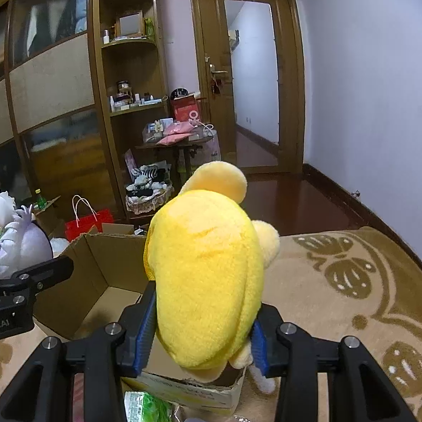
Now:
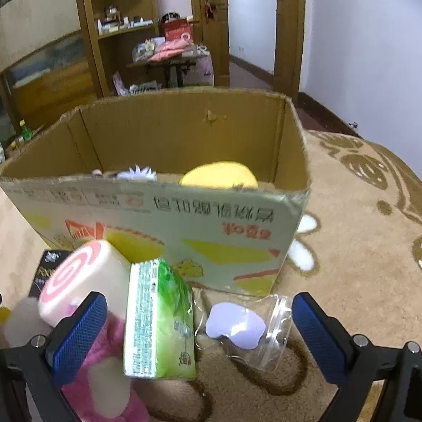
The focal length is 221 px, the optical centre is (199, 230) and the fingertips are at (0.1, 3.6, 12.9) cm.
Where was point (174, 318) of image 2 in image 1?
out of view
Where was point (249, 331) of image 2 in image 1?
out of view
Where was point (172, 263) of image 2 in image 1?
[155, 392]
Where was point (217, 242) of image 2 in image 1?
[182, 394]
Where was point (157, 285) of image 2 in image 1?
[142, 410]
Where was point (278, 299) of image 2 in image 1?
[237, 418]
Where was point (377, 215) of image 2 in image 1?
[349, 333]
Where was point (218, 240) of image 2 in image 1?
[182, 394]
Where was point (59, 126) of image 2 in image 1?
[66, 251]
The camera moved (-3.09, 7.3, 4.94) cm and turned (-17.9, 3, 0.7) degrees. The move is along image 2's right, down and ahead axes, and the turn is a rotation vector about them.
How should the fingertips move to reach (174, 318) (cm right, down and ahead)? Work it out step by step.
Match in image 1: out of view, so can't triangulate
Depth by eye ~ 12.2 cm
Right of the camera ~ -1.5 cm
Down from the camera ~ 5.2 cm
Offset = (right, down, depth) - fingertips = (-1.5, 5.2, 12.2) - (0.1, 3.6, 12.9) = (-1.6, 1.6, -0.7) cm
Between the fingers? maybe
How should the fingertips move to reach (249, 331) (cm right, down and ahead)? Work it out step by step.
Match in image 1: out of view, so can't triangulate
Depth by eye ~ 14.0 cm
Right of the camera ~ 3.4 cm
Down from the camera ~ 7.1 cm
Offset = (right, down, depth) - fingertips = (3.4, 7.1, 14.0) - (0.1, 3.6, 12.9) = (3.3, 3.5, 1.1) cm
Between the fingers? no
